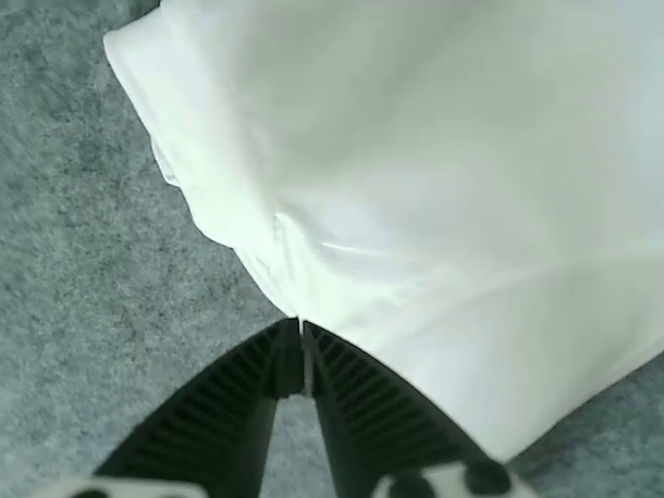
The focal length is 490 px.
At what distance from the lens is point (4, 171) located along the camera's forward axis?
16.7 centimetres

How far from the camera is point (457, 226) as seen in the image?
17.7cm

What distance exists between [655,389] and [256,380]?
0.188m

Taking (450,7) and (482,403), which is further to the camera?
(482,403)

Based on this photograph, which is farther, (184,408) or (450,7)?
(450,7)

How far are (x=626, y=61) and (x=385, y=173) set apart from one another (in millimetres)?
83

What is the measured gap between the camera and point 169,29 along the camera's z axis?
0.152 meters

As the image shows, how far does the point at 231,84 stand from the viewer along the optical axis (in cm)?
15.8

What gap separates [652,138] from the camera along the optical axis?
16.7cm

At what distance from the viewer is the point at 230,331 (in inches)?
7.59

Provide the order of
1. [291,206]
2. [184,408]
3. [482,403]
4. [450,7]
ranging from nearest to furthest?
1. [184,408]
2. [450,7]
3. [291,206]
4. [482,403]

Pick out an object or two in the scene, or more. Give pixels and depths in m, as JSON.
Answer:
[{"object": "white shirt", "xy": [438, 182], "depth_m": 0.171}]

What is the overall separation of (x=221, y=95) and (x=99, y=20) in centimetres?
4.2

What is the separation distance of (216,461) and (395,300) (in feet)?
0.345

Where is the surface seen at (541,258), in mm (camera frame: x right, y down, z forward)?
(76, 3, 180)

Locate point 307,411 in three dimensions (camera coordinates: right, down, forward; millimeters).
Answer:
(-10, 69, 208)

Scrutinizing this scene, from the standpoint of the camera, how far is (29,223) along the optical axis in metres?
0.174

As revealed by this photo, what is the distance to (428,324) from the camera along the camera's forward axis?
0.182 meters
